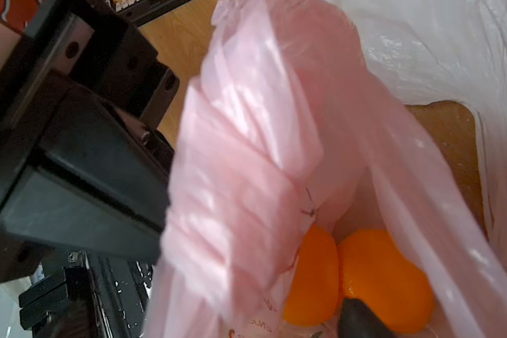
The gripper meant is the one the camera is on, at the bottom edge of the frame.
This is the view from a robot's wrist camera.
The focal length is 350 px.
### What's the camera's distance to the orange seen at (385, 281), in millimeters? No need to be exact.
264 millimeters

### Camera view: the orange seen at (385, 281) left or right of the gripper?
Right

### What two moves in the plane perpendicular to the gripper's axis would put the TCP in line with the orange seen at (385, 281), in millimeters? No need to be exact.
Right 128 millimeters / down 131 millimeters

